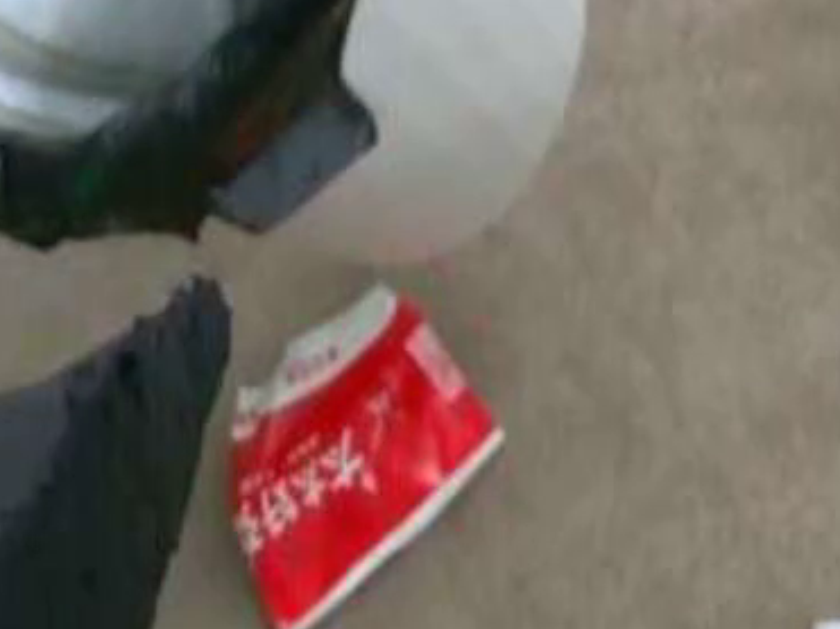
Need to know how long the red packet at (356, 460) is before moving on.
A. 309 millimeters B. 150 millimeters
B
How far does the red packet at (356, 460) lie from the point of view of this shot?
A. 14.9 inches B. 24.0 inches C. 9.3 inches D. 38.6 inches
B
